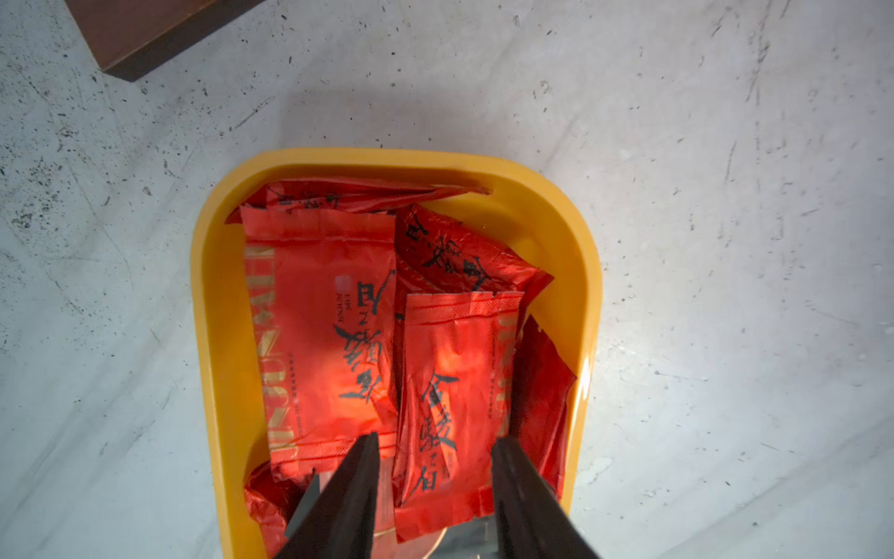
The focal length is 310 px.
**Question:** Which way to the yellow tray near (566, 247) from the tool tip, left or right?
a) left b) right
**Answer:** b

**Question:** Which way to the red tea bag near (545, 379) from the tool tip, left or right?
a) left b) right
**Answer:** b

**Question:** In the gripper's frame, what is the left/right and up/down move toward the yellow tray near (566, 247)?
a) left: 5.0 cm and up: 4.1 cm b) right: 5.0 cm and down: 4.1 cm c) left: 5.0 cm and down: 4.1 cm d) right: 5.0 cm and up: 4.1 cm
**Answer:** d

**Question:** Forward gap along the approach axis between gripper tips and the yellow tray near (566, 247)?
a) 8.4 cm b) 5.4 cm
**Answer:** b

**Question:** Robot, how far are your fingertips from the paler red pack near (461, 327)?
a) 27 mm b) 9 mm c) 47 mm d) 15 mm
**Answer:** c

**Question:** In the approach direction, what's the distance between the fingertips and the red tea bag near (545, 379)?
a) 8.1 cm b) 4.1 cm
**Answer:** b

